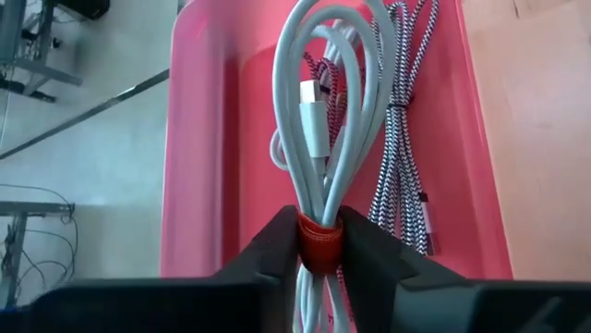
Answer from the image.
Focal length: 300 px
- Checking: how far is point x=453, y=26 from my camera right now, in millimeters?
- I'd say 170 mm.
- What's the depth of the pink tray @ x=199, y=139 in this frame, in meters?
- Estimated at 0.231 m.
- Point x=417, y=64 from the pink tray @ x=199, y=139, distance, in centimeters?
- Approximately 16.1 cm.
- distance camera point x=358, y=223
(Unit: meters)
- Roughly 0.089 m.
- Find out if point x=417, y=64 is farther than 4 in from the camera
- yes
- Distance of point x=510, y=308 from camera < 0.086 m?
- yes
